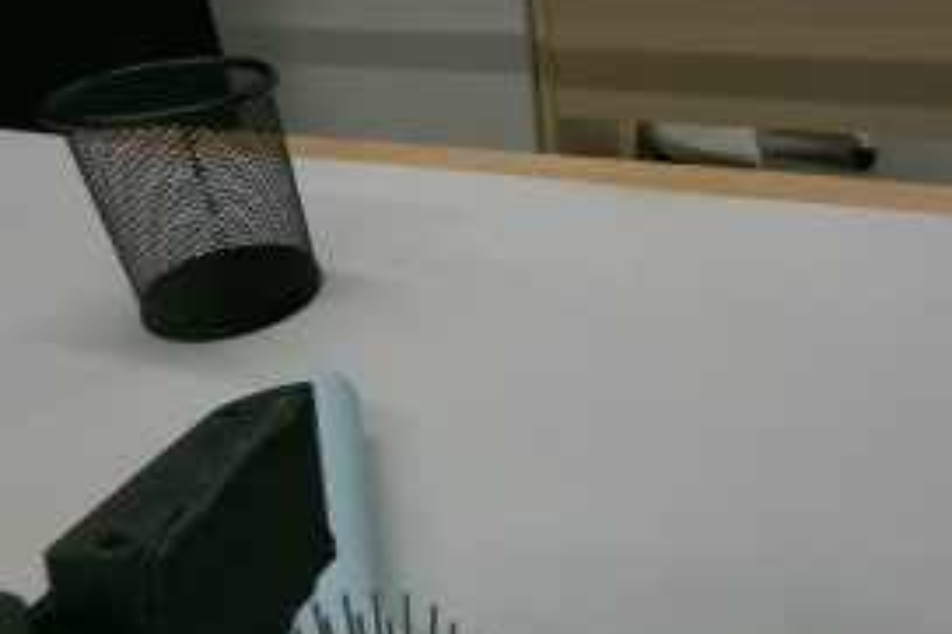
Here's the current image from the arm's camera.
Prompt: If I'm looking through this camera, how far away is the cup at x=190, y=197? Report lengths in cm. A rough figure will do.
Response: 30 cm from the camera.

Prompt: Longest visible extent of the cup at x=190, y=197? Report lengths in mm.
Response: 126 mm, roughly.

